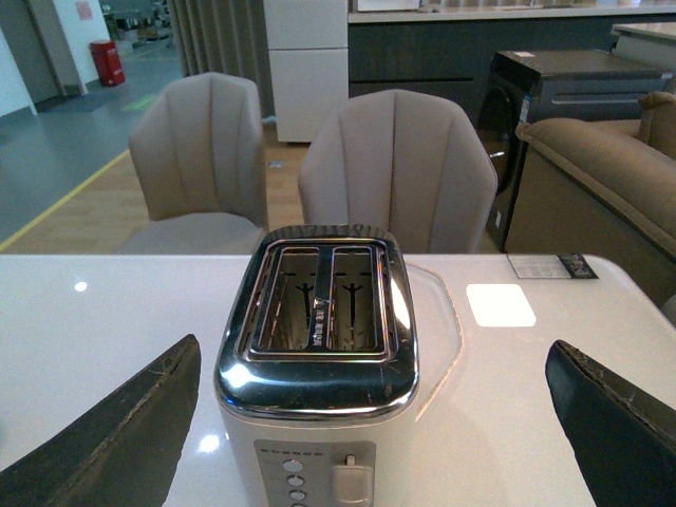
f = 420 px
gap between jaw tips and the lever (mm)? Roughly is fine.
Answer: 240 mm
